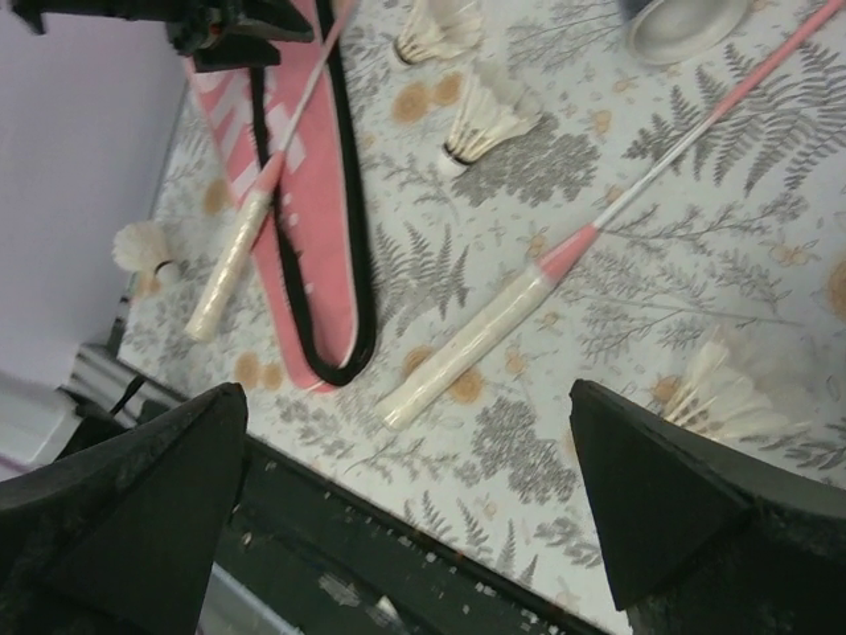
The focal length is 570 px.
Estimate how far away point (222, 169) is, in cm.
66.2
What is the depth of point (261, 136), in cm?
59.3
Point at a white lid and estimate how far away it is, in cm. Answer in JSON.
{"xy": [678, 27], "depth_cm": 36.8}
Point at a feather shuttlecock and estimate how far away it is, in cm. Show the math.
Position in the image: (142, 254)
Endpoints: (129, 224), (152, 278)
Size in pixels = sqrt((152 - 129)^2 + (278 - 224)^2) = 59 px
Actual size: about 6.8 cm
Distance = focal length * actual size / size in pixels = 570 * 6.8 / 59 = 65.7 cm
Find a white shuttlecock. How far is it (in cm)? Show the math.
Position in the image: (440, 33)
Endpoints: (401, 33), (481, 33)
Size in pixels = 481 - 401 = 80 px
Actual size: about 6.7 cm
Distance = focal length * actual size / size in pixels = 570 * 6.7 / 80 = 47.7 cm
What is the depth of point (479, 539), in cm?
40.7
